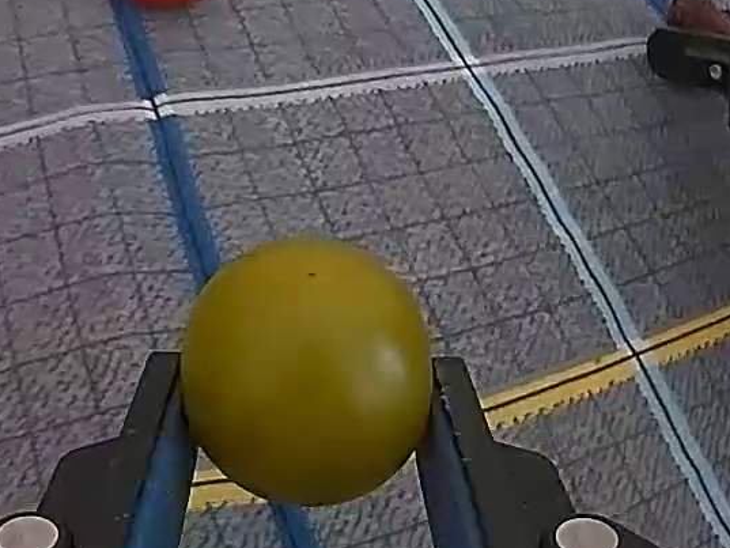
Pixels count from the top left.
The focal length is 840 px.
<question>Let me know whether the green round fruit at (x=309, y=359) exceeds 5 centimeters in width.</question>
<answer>No.</answer>
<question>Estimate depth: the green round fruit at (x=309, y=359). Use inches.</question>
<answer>3.8</answer>
